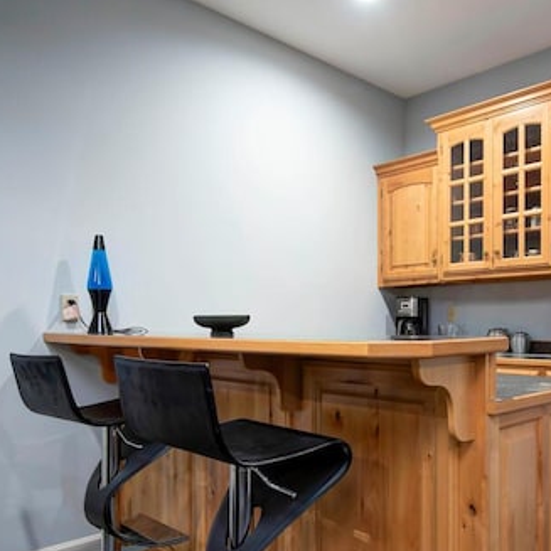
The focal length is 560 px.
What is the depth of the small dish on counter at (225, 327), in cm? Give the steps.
Edges: (193, 321), (250, 321)
True span: about 19.2 cm
Span in the image = 250 - 193 = 57 px
Distance = focal length * true span / span in the image = 560 * 19.2 / 57 = 188.6 cm
